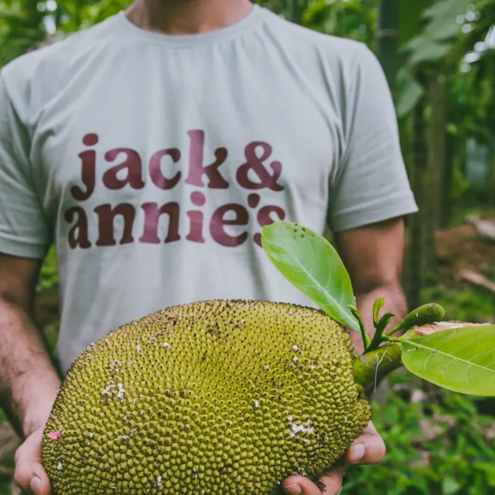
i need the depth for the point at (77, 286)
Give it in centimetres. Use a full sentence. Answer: In this image, the depth of the point at (77, 286) is roughly 113.6 cm.
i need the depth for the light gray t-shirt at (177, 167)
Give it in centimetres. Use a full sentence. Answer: In this image, the depth of the light gray t-shirt at (177, 167) is roughly 110.8 cm.
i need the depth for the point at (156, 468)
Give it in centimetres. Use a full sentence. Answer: In this image, the depth of the point at (156, 468) is roughly 92.3 cm.
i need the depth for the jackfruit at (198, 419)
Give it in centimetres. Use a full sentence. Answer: In this image, the depth of the jackfruit at (198, 419) is roughly 93.0 cm.
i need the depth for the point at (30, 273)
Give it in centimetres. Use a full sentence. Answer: In this image, the depth of the point at (30, 273) is roughly 121.7 cm.
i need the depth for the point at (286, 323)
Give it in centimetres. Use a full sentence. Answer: In this image, the depth of the point at (286, 323) is roughly 98.8 cm.
